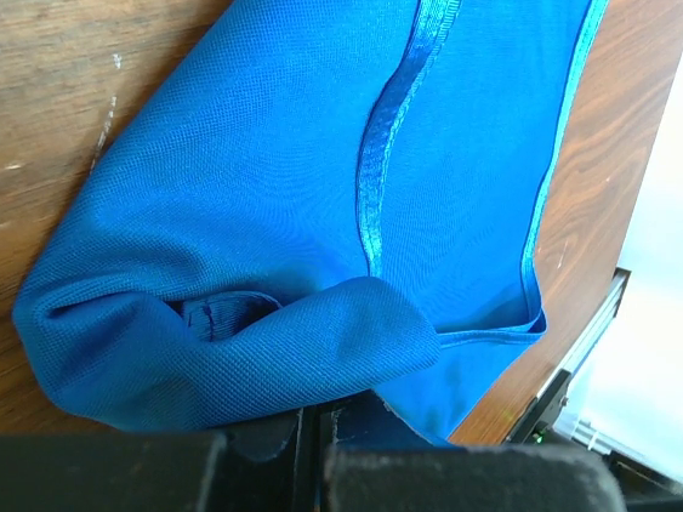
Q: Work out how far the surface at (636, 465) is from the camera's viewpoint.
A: It's roughly 40.7 cm from the lens.
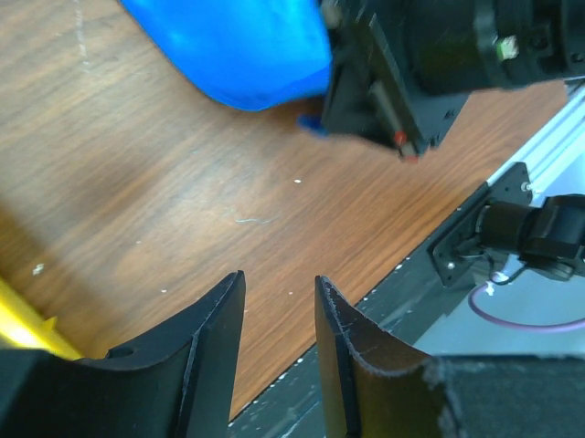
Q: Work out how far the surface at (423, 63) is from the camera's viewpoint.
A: It's roughly 14.9 cm from the lens.
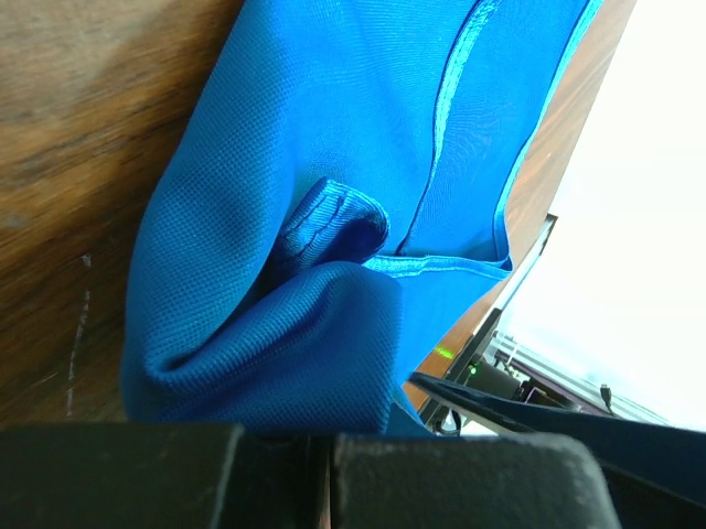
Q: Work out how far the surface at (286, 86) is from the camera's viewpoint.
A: It's roughly 7.5 cm from the lens.
